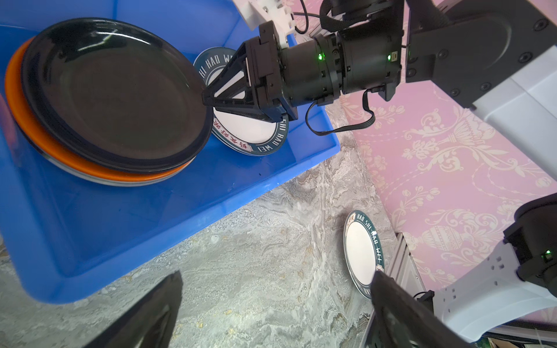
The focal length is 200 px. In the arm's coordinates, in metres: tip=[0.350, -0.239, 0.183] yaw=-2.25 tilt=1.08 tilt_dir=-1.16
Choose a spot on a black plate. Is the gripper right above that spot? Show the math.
Black plate: pixel (113, 87)
Where the gripper would land: (171, 276)
Gap right in the image ≈ -0.096 m
Gap up in the image ≈ 0.158 m
Image right, in the arm's axes = (cos(yaw), sin(yaw)) = (cos(-2.25), sin(-2.25)) = (-0.628, -0.778)
Image up, in the arm's axes = (-sin(yaw), cos(yaw)) = (0.778, -0.628)
Move = gap right × image right + gap up × image up = -0.096 × (-0.628, -0.778) + 0.158 × (0.778, -0.628) = (0.183, -0.025) m
Goal = tip + move = (0.350, -0.239) + (0.183, -0.025) = (0.533, -0.264) m
Distance to move = √(0.183² + (-0.025)²) = 0.185 m
Lined up (within 0.02 m)? 0.185 ≥ 0.02, so no
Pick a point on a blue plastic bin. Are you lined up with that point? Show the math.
Blue plastic bin: pixel (80, 230)
Where the gripper would land: (171, 276)
Gap right in the image ≈ -0.083 m
Gap up in the image ≈ 0.036 m
Image right, in the arm's axes = (cos(yaw), sin(yaw)) = (cos(-2.25), sin(-2.25)) = (-0.628, -0.778)
Image up, in the arm's axes = (-sin(yaw), cos(yaw)) = (0.778, -0.628)
Move = gap right × image right + gap up × image up = -0.083 × (-0.628, -0.778) + 0.036 × (0.778, -0.628) = (0.080, 0.042) m
Goal = tip + move = (0.350, -0.239) + (0.080, 0.042) = (0.430, -0.197) m
Distance to move = √(0.080² + 0.042²) = 0.090 m
Lined up (within 0.02 m)? 0.090 ≥ 0.02, so no
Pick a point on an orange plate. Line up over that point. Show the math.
Orange plate: pixel (55, 152)
Where the gripper would land: (171, 276)
Gap right in the image ≈ -0.111 m
Gap up in the image ≈ 0.083 m
Image right, in the arm's axes = (cos(yaw), sin(yaw)) = (cos(-2.25), sin(-2.25)) = (-0.628, -0.778)
Image up, in the arm's axes = (-sin(yaw), cos(yaw)) = (0.778, -0.628)
Move = gap right × image right + gap up × image up = -0.111 × (-0.628, -0.778) + 0.083 × (0.778, -0.628) = (0.134, 0.034) m
Goal = tip + move = (0.350, -0.239) + (0.134, 0.034) = (0.484, -0.205) m
Distance to move = √(0.134² + 0.034²) = 0.138 m
Already lined up (within 0.02 m)? 0.138 ≥ 0.02, so no
